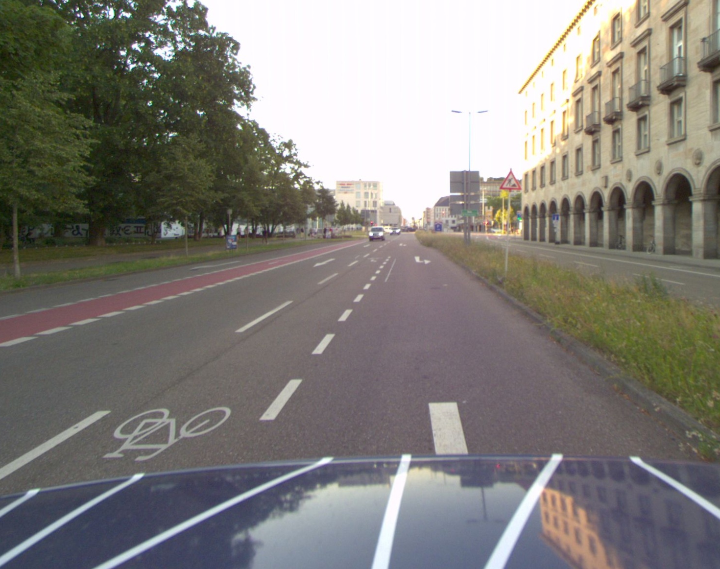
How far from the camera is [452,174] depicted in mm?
28034

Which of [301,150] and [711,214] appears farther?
[301,150]

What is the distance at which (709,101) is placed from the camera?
19.3m

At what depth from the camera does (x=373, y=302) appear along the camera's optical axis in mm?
10270

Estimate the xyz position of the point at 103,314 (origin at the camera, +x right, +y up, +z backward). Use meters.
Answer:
(-5.33, -0.55, -10.19)

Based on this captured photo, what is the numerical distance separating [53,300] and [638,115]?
3120 cm

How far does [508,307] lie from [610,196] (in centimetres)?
2804

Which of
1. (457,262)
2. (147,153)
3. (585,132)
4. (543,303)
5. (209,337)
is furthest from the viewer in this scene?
(585,132)

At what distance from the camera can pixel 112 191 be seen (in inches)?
1000

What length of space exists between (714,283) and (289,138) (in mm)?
56755

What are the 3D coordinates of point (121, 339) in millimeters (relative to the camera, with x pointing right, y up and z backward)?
(-3734, -817, -7725)

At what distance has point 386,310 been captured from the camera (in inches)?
363

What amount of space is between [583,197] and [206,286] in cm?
3432

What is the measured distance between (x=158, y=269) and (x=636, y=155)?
28.3m

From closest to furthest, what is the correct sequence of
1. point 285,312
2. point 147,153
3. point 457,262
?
point 285,312, point 457,262, point 147,153

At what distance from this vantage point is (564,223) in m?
41.6

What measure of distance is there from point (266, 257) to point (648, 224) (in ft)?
92.4

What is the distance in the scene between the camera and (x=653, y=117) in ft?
79.7

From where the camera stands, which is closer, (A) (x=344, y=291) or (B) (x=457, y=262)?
(A) (x=344, y=291)

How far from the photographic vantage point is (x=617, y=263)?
20.9 m

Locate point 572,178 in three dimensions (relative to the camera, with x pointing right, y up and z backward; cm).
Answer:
(1956, 968, -3818)

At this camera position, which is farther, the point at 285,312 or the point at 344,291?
the point at 344,291

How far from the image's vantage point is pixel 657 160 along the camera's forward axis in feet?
79.2
